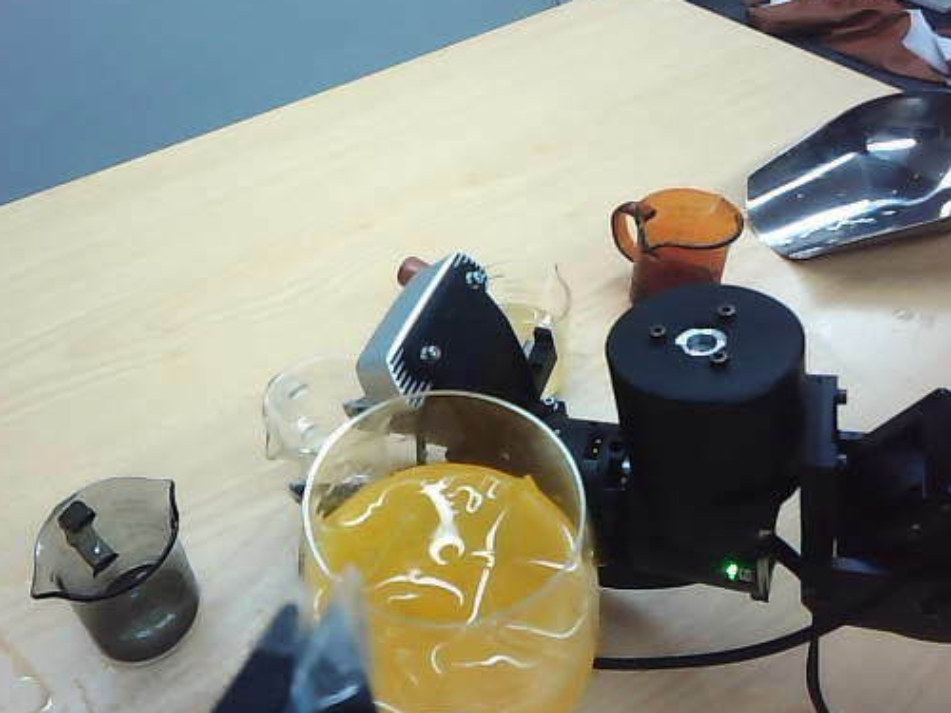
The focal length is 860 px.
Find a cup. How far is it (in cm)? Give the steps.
Position in the image: (676, 234)
Edge pixels: (620, 252), (742, 223)
Size in pixels = sqrt((742 - 620)^2 + (252 - 223)^2) = 125 px
Actual size ≈ 7.4 cm
Distance = focal length * actual size / size in pixels = 860 * 7.4 / 125 = 50.9 cm
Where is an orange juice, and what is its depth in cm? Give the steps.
Position in the image: (478, 573)
Edge pixels: (369, 647), (590, 561)
Size in pixels = sqrt((590 - 369)^2 + (647 - 561)^2) = 237 px
Actual size ≈ 5.7 cm
Distance = focal length * actual size / size in pixels = 860 * 5.7 / 237 = 20.7 cm
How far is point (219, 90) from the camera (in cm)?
192.8
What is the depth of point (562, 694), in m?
0.203
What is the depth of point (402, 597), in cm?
21.5
